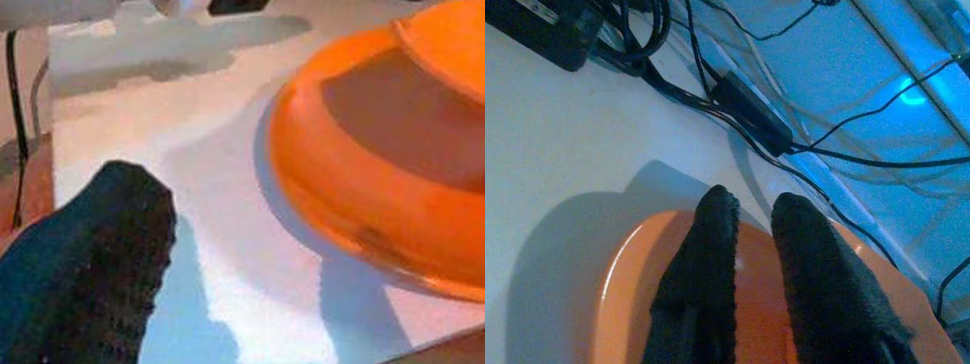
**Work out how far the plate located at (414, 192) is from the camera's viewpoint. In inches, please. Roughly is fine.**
10 in

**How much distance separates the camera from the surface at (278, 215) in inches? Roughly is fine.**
10 in

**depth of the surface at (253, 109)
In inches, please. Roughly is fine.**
13 in

